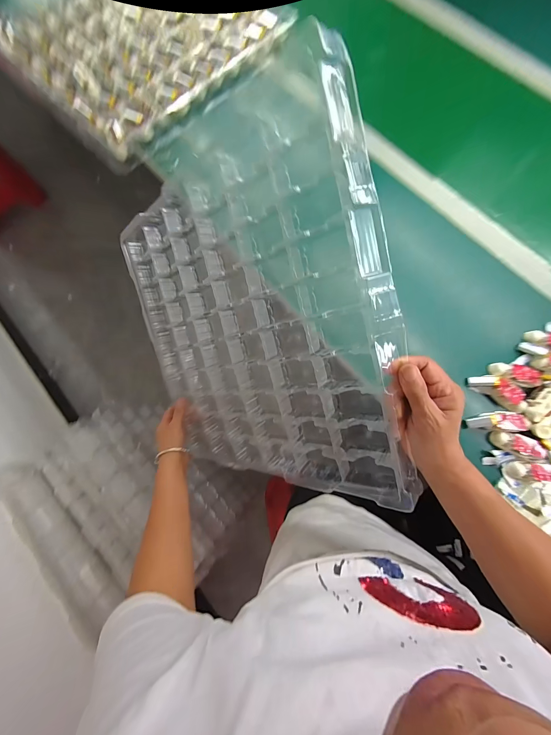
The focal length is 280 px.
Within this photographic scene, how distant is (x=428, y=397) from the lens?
276 mm

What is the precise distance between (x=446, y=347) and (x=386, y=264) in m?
0.699

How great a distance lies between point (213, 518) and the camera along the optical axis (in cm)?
70.4

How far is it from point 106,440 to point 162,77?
0.760 meters

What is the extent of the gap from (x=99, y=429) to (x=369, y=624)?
68.8 centimetres

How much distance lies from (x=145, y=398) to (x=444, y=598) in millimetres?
1210

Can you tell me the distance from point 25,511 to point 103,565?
21.4 cm

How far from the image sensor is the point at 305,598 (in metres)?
0.241

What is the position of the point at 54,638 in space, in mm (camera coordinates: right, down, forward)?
(-499, 613, 630)

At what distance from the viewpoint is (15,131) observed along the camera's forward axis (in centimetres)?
137.4

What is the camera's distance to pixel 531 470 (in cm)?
35.4

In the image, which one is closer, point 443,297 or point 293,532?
point 293,532

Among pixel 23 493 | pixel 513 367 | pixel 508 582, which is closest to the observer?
pixel 508 582

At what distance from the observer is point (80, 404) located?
1.121 metres

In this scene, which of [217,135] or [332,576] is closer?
[332,576]

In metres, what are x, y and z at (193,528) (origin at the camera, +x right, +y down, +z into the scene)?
(-0.193, 0.380, 0.658)

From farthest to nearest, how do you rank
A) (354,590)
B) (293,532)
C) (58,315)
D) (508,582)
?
(58,315) > (293,532) > (508,582) > (354,590)

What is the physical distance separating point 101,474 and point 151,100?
0.765 m

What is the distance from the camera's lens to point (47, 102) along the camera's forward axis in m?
0.517

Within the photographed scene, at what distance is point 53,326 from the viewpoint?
3.965 ft

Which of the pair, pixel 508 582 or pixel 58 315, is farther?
pixel 58 315

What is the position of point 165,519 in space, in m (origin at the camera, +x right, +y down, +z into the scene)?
(-0.166, 0.230, 0.420)

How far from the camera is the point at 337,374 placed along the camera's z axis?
1.122 feet
